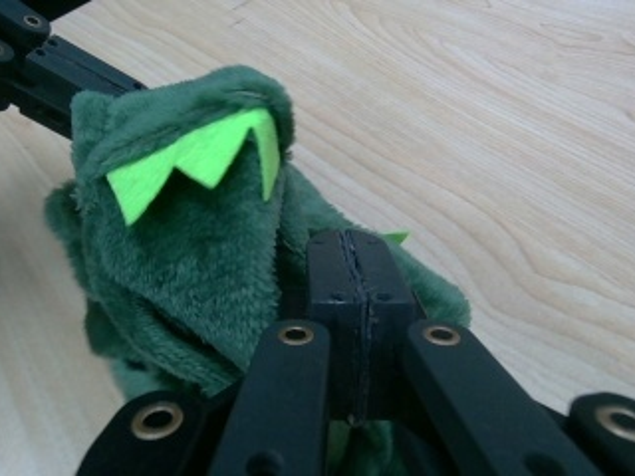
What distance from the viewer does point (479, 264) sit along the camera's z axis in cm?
18.6

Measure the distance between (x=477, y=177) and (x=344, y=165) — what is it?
0.221ft

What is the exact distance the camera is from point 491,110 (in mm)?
239

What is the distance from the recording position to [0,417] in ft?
0.589

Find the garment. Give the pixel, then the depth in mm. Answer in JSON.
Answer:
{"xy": [193, 258], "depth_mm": 97}

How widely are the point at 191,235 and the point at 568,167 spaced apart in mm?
189

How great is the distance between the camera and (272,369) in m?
0.062

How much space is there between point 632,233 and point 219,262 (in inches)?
7.00

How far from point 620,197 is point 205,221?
18.9cm

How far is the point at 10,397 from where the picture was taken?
184 mm

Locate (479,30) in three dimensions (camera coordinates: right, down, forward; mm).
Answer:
(105, -135, 282)

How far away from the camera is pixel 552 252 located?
18.4cm

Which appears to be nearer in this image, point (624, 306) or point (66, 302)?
point (624, 306)

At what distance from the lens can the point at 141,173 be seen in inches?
3.56

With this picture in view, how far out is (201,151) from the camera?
0.089 metres

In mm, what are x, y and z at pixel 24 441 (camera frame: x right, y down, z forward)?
(-120, 83, 172)

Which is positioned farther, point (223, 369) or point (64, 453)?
point (64, 453)

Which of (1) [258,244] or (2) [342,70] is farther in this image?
(2) [342,70]
